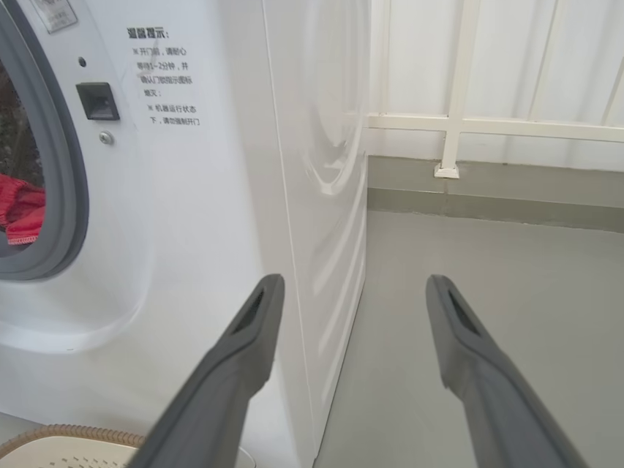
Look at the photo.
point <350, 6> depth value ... 35 centimeters
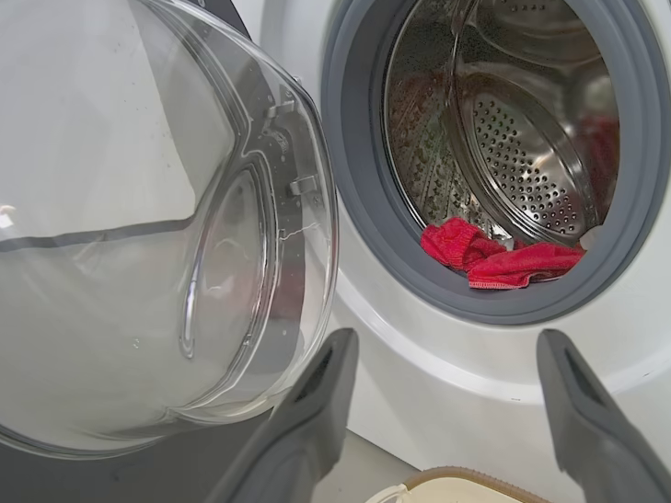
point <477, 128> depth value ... 67 centimeters
